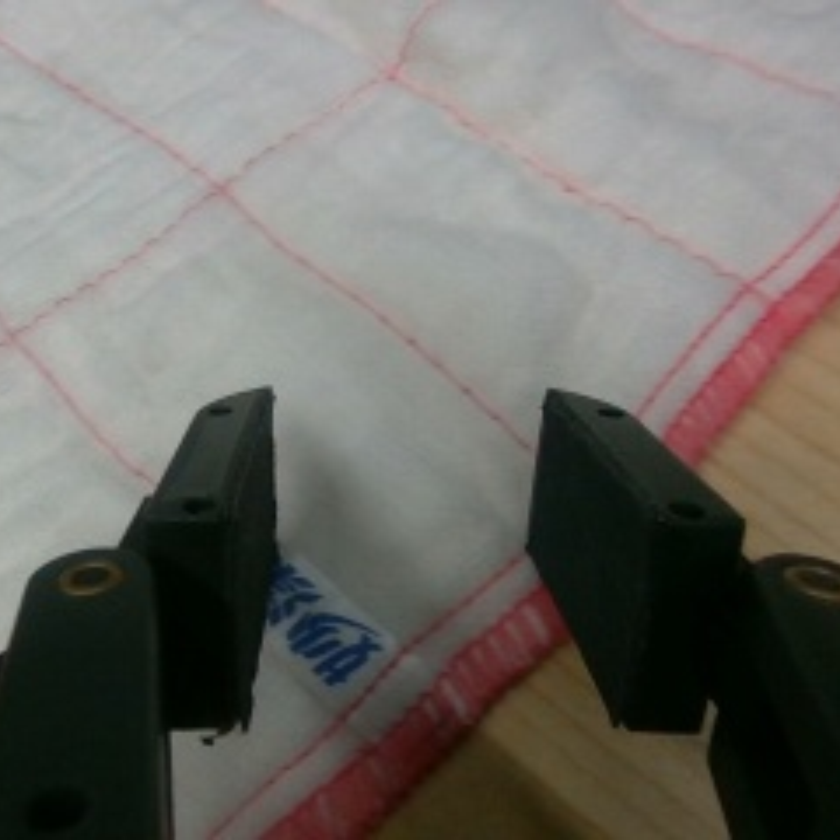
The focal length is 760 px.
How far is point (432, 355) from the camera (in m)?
0.13
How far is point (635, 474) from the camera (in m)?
0.07
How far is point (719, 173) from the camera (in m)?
0.14
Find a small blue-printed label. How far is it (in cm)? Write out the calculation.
Position in the image: (334, 642)
Edges: (288, 649), (340, 597)
Size in pixels = sqrt((340 - 288)^2 + (649 - 597)^2) = 74 px
True size: about 1.0 cm
Depth = focal length * true size / size in pixels = 760 * 1.0 / 74 = 10.3 cm
